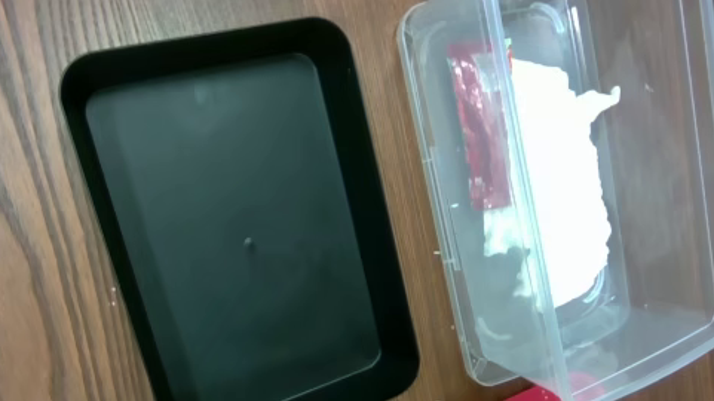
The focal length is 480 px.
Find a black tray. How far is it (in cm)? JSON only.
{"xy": [218, 124], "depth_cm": 33.9}
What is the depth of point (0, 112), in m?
0.30
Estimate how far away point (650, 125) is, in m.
0.39
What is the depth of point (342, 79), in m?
0.35
